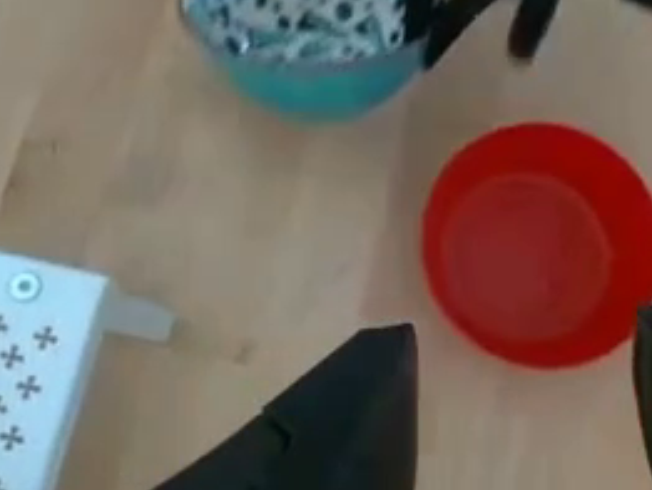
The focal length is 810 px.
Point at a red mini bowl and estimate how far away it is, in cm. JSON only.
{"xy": [541, 222], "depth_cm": 43.7}
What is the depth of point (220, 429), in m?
0.395
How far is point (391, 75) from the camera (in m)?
0.367
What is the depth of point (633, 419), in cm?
42.1
